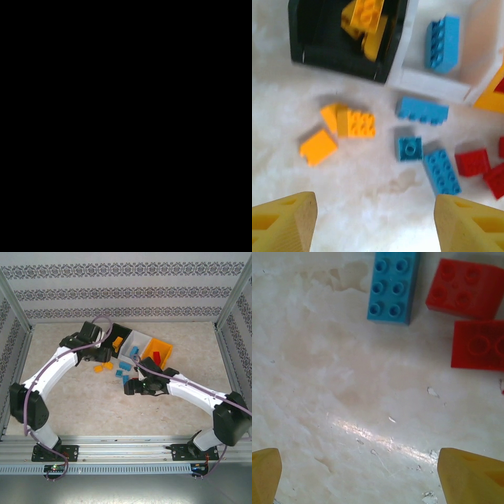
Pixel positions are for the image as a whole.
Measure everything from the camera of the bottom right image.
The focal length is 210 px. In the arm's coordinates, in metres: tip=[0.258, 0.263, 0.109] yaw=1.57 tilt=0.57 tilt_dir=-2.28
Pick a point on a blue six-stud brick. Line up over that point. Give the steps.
Blue six-stud brick: at (392, 286)
Where the gripper would land: (407, 411)
Error right in the picture ≈ -0.008 m
Error up in the picture ≈ 0.100 m
Picture right, in the arm's axes = (cos(yaw), sin(yaw)) = (cos(1.57), sin(1.57)) = (0.001, 1.000)
Picture up, in the arm's axes = (-sin(yaw), cos(yaw)) = (-1.000, 0.001)
Move = error right × picture right + error up × picture up = -0.008 × (0.001, 1.000) + 0.100 × (-1.000, 0.001) = (-0.100, -0.008) m
Target = tip + move = (0.258, 0.263) + (-0.100, -0.008) = (0.158, 0.255) m
Distance to move = √((-0.100)² + (-0.008)²) = 0.100 m
Lined up to begin with (within 0.02 m)? 0.100 ≥ 0.02, so no
